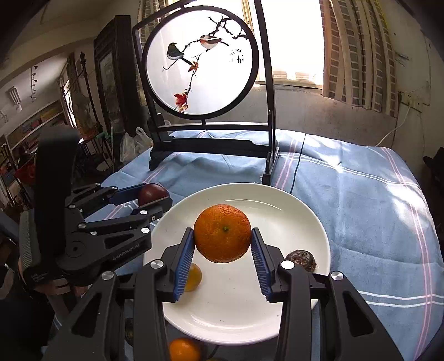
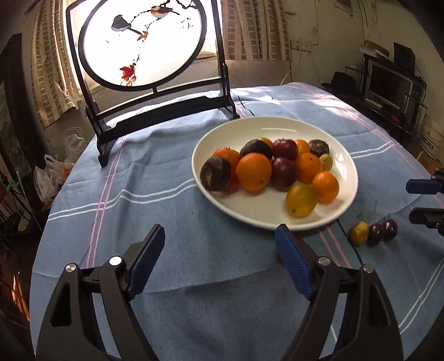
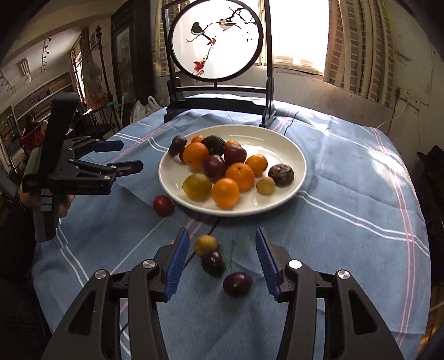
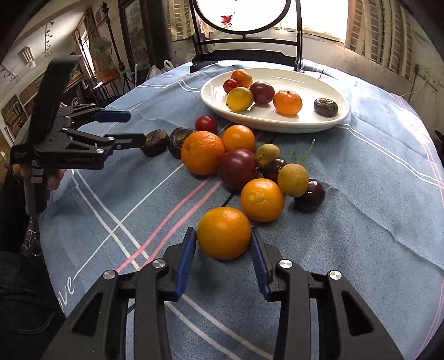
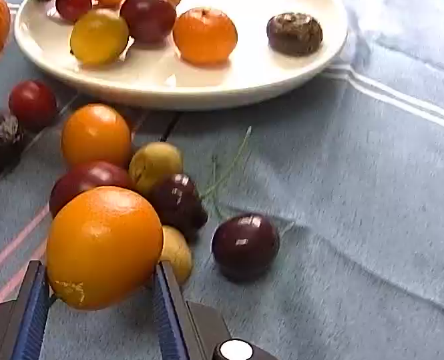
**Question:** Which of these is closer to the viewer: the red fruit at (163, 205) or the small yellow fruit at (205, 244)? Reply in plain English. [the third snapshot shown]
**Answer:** Comparing the red fruit at (163, 205) with the small yellow fruit at (205, 244), the nearer to the camera is the small yellow fruit.

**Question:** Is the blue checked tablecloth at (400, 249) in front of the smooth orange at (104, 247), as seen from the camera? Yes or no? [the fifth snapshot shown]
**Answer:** no

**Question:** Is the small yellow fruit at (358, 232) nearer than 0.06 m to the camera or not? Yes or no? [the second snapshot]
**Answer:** no

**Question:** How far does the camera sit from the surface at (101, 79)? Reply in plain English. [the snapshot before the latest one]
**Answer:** From where the picture was taken, the surface at (101, 79) is about 1.928 m away.

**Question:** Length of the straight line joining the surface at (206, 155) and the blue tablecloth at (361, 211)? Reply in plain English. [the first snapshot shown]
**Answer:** The surface at (206, 155) and the blue tablecloth at (361, 211) are 0.412 m apart.

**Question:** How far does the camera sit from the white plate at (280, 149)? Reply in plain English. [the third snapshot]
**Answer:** The white plate at (280, 149) sits 0.324 m from the camera.

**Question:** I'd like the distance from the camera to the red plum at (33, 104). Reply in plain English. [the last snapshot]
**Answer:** Looking through the camera, the red plum at (33, 104) is about 0.222 m away.

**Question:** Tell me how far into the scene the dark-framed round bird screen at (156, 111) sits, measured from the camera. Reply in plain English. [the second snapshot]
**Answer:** Looking through the camera, the dark-framed round bird screen at (156, 111) is about 0.374 m away.

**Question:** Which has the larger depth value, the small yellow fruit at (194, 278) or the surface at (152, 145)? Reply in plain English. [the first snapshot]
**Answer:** Of the small yellow fruit at (194, 278) and the surface at (152, 145), the more distant from the viewpoint is the surface at (152, 145).

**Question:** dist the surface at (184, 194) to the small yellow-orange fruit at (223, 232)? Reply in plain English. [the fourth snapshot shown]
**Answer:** Between the surface at (184, 194) and the small yellow-orange fruit at (223, 232), the distance is 0.075 m.

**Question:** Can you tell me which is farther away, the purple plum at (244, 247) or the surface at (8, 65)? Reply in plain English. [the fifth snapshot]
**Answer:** Measured from the camera, the farther of the purple plum at (244, 247) and the surface at (8, 65) is the surface at (8, 65).

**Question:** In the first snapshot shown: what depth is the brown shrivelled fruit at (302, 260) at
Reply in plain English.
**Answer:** Measured from the camera, the brown shrivelled fruit at (302, 260) is 0.182 m away.

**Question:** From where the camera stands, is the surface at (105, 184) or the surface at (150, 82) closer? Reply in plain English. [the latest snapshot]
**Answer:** Depth-wise, of the surface at (105, 184) and the surface at (150, 82), the nearer is the surface at (105, 184).

